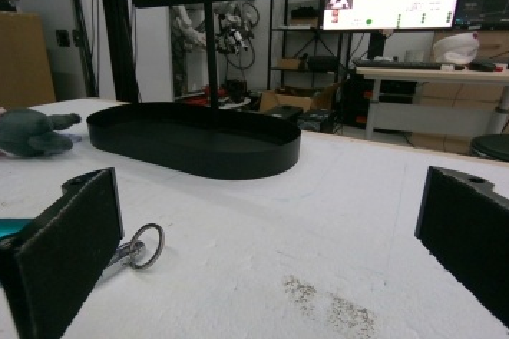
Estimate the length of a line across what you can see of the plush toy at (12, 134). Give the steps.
Actual span ≈ 5.4 cm
Opposite edges: (12, 109), (12, 156)
Apparent span = 156 - 109 = 47 px
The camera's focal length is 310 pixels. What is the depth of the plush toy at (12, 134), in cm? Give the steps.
Depth = focal length · actual span / apparent span = 310 · 5.4 / 47 = 35.6 cm
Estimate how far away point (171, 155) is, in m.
0.33
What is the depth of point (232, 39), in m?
3.11
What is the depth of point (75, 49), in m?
2.09
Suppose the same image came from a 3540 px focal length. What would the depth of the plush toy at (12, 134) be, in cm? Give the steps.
Depth = focal length · actual span / apparent span = 3540 · 5.4 / 47 = 406.7 cm
